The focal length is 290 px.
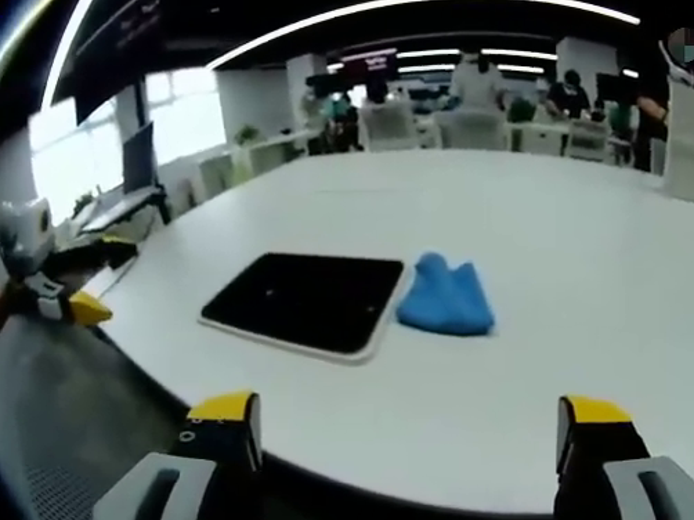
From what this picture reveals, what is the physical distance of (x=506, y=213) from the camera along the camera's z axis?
454 mm

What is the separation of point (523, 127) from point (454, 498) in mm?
3022

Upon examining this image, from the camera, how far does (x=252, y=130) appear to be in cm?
411.1

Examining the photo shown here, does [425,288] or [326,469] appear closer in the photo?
[326,469]

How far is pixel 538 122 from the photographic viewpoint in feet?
8.465

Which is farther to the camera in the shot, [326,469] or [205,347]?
[205,347]

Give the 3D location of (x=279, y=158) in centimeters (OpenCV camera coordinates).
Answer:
(-106.0, -154.1, 422.5)

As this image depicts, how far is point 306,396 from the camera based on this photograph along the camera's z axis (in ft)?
0.704

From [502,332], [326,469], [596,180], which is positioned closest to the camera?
[326,469]

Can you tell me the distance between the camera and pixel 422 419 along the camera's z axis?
0.177 m

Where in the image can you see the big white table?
[586,262]

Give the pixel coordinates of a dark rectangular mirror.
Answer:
[307, 300]

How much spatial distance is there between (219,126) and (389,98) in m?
4.136

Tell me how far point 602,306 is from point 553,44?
6330 mm

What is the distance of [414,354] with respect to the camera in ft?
0.761

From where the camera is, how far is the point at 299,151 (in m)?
4.527

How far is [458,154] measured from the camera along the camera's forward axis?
971 millimetres

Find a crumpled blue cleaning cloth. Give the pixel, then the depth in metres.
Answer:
(445, 300), 0.262 metres

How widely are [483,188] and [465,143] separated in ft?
4.192

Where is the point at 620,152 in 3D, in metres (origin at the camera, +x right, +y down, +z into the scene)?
(3.225, -1.383, 2.204)
